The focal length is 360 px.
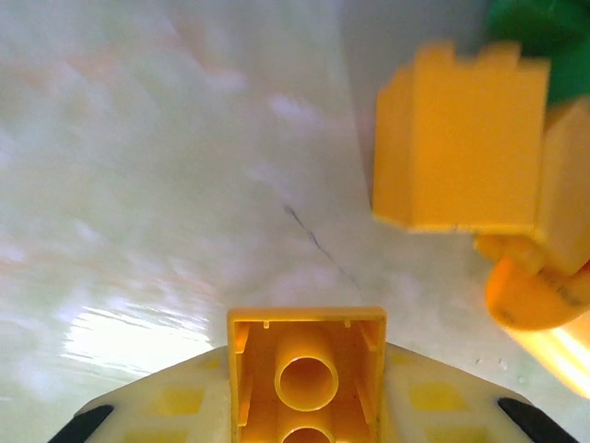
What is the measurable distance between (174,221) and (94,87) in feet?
0.151

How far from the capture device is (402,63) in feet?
0.359

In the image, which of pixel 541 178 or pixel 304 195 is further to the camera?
pixel 304 195

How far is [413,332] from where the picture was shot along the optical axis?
4.74 inches

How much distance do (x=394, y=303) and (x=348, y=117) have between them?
6.2 cm

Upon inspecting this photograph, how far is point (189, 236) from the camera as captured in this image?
0.113 metres

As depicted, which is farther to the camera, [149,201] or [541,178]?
[149,201]

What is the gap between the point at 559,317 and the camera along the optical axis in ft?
0.282

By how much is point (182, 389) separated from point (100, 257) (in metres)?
0.062

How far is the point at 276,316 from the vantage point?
75 millimetres

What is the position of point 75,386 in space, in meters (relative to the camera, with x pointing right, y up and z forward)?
(-0.073, -0.054, 0.117)

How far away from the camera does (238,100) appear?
0.108 meters

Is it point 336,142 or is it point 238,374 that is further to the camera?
point 336,142

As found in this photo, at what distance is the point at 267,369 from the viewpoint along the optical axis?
0.268 ft

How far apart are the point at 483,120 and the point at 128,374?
0.419 feet

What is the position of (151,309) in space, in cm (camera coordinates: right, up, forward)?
(-4.7, -2.8, 11.5)

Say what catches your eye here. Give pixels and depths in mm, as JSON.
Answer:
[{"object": "loose orange-yellow brick", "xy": [461, 138], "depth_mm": 82}, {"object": "green brick", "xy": [539, 28], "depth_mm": 95}]

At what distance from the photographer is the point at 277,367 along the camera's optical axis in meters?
0.076
